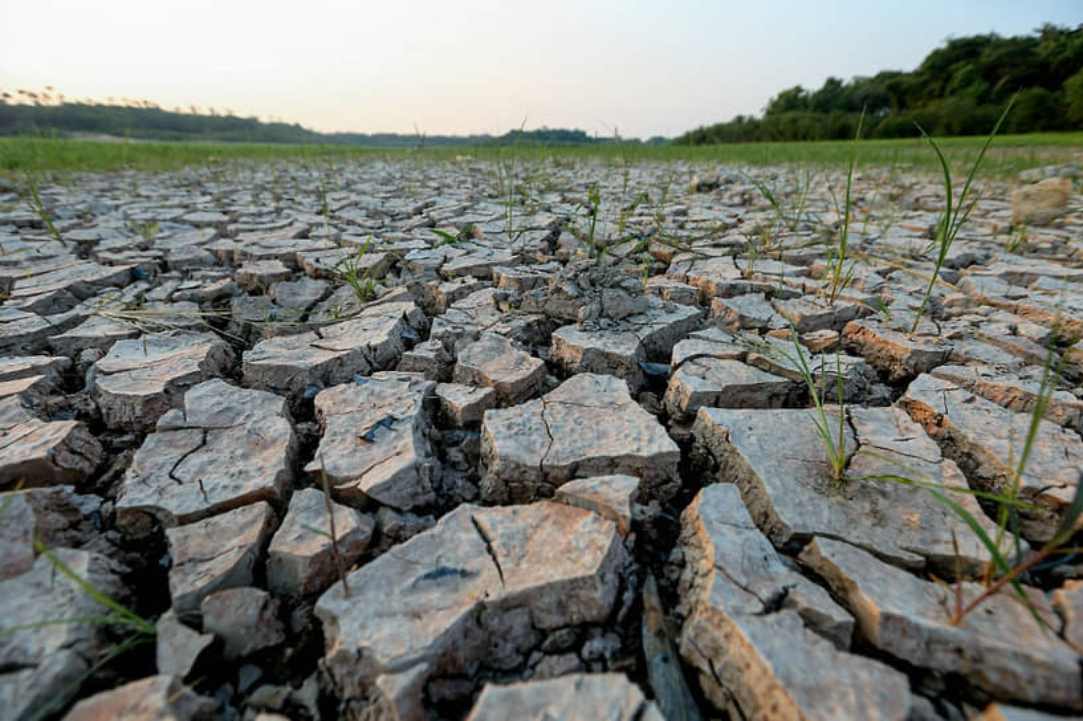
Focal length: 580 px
the green grass blade seen at 96,593 vs the dry soil chunk seen at 846,505, which is further away
[a] the dry soil chunk
[b] the green grass blade
=> [a]
the small weed growing in crack seen at 1008,510 vs the point at 196,416, which is further away
[a] the small weed growing in crack seen at 1008,510
[b] the point at 196,416
=> [b]
the point at 597,505 vs the point at 782,609, which is further away
[a] the point at 782,609
[b] the point at 597,505
=> [b]
What's the distance from my viewpoint to the point at 545,619?
[a] 12.0 inches
[b] 7.4 inches
=> [a]
distance from the dry soil chunk seen at 846,505 to the small weed growing in crack seen at 1008,510?
[a] 1.7 inches
[b] 3.3 inches
[c] 6.6 inches
[d] 0.8 inches
=> [b]
What's the spatial distance between the green grass blade seen at 96,593 and the point at 545,619?
[a] 4.5 inches
[b] 8.5 inches
=> [b]
Using depth, how far is the point at 597,505 from the point at 196,416?
[a] 22.8 inches
[b] 12.3 inches
[c] 42.2 inches
=> [b]
